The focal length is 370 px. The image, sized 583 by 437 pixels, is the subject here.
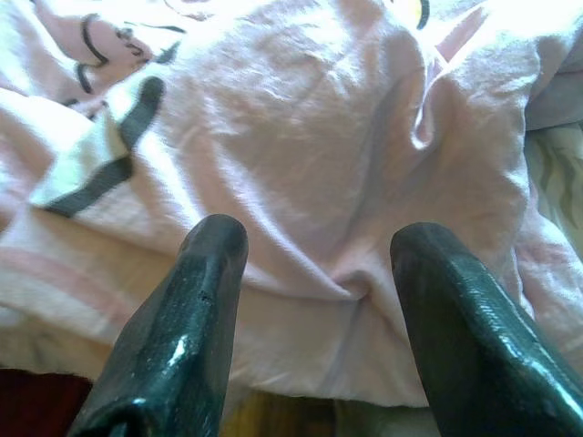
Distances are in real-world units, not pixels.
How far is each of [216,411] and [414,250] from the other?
56mm

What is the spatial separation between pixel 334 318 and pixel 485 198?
3.30 inches

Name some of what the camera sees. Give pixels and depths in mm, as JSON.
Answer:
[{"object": "pink fabric", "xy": [319, 164], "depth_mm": 152}]

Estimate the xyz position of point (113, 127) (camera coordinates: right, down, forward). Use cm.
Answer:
(-7.6, -3.8, 15.5)

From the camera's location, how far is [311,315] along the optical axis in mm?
167

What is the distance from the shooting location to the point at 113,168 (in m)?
0.150

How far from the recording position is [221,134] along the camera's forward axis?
0.150 m

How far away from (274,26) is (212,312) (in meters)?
0.130

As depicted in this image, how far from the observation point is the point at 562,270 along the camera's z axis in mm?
162

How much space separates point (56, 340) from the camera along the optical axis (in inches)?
7.21

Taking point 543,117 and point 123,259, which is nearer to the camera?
point 123,259

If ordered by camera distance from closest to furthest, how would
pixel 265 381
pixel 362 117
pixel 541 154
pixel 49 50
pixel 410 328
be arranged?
1. pixel 410 328
2. pixel 362 117
3. pixel 265 381
4. pixel 541 154
5. pixel 49 50

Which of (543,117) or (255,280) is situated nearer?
(255,280)

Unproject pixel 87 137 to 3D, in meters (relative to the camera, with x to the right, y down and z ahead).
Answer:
(-0.089, -0.035, 0.158)

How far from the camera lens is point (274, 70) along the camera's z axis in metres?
0.148

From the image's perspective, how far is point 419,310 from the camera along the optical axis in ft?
0.274

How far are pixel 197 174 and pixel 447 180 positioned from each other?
0.102 metres

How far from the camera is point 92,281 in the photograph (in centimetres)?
15.2
